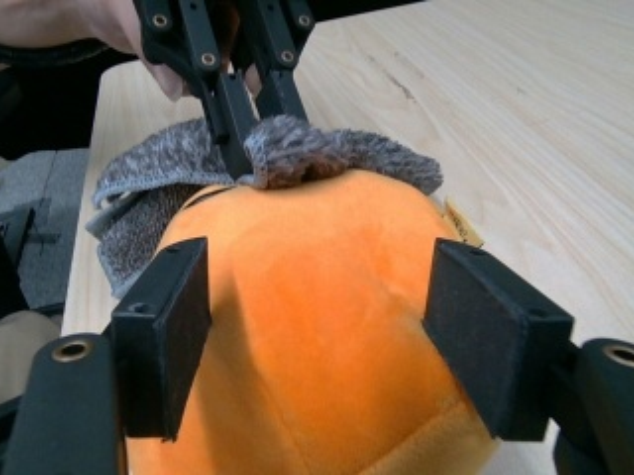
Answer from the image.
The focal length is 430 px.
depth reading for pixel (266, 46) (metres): 0.179
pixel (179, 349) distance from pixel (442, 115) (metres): 0.308
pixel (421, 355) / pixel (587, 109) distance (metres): 0.315
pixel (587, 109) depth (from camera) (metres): 0.330
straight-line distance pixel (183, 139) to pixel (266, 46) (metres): 0.053
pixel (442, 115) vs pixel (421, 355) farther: pixel (442, 115)
